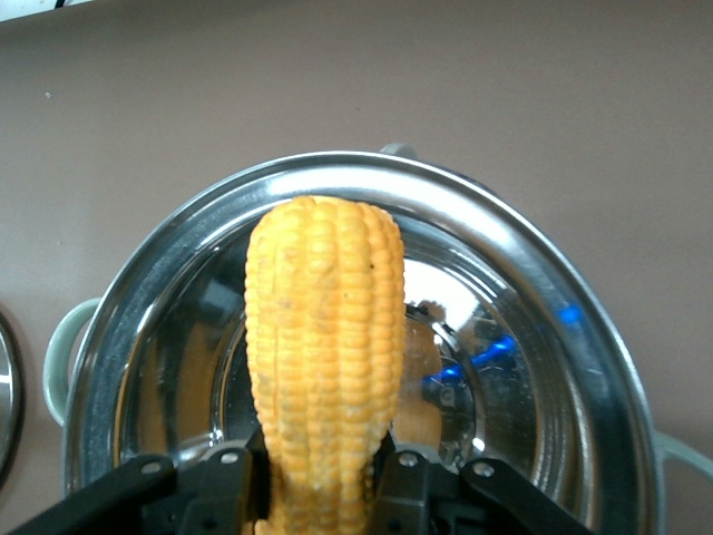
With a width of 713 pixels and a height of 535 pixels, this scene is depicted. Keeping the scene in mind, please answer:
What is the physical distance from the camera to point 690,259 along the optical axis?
0.26 m

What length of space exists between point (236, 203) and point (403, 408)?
6.07 inches

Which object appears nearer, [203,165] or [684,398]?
[684,398]

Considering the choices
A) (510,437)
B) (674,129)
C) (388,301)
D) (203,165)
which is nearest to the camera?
(388,301)

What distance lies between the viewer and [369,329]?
11.8 cm

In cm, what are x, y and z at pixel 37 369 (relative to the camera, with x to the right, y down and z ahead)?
(-29.0, 9.0, 38.4)

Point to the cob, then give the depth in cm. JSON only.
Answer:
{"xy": [323, 362], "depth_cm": 11.4}

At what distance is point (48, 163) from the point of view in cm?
42.7

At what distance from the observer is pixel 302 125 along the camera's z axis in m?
0.35

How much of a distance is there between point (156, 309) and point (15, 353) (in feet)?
0.96

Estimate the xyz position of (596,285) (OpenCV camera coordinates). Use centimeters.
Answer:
(14.8, 1.0, 26.7)

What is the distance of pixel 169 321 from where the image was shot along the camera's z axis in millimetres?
212

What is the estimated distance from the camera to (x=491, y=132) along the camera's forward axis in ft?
0.99

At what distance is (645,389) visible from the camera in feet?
0.82

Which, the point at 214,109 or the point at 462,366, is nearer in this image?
the point at 462,366

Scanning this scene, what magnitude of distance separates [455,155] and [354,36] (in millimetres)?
138

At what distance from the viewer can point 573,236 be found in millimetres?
276

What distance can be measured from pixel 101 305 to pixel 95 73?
34.9 cm
